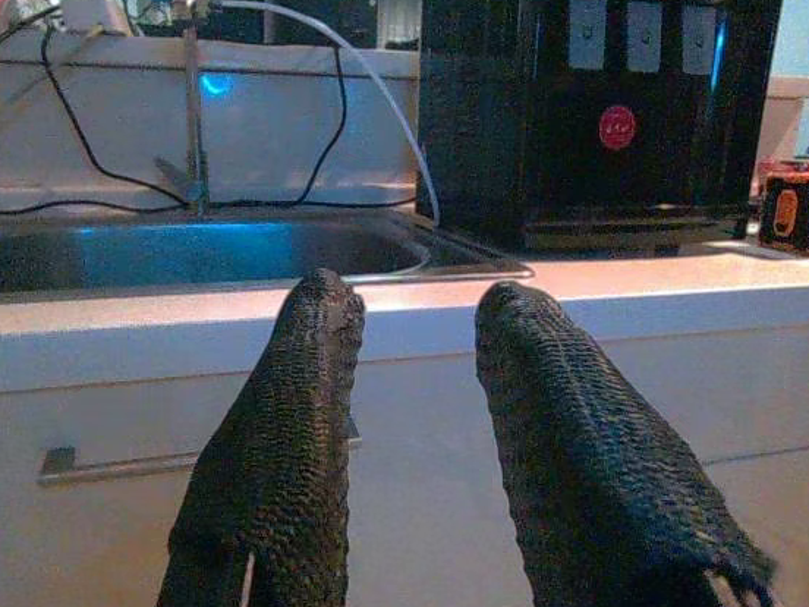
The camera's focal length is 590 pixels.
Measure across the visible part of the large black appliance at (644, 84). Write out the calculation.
Actual size ≈ 36.8 cm
Edges: (422, 84), (767, 84)
Size in pixels = 767 - 422 = 345 px
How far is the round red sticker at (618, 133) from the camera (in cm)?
59.0
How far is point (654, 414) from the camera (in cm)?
6.5
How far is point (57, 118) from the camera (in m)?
0.72
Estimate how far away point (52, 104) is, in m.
0.72
